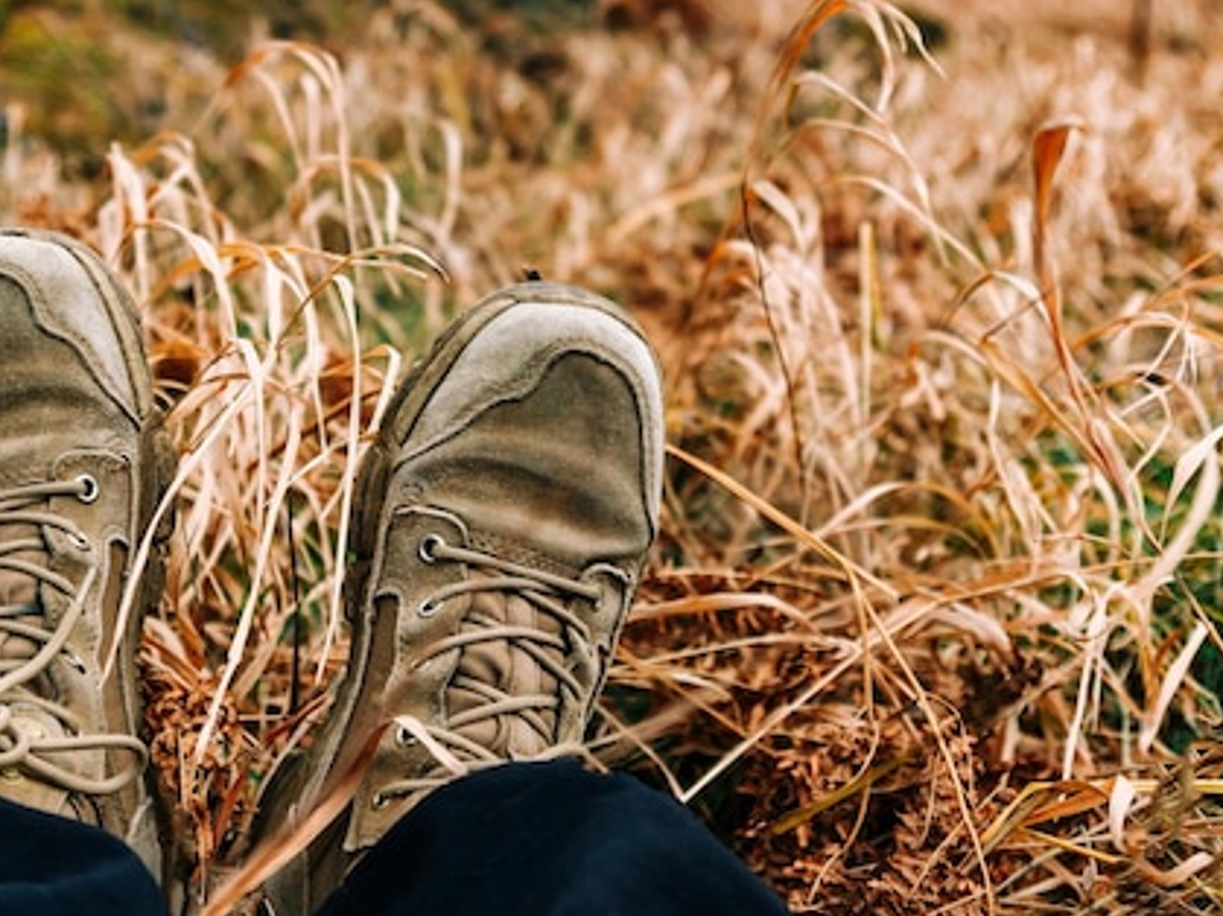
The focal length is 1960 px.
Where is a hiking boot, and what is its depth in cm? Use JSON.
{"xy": [16, 538], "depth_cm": 76.2}
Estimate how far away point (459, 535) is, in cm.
76.9
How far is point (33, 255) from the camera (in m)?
0.796
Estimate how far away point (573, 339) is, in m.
0.782
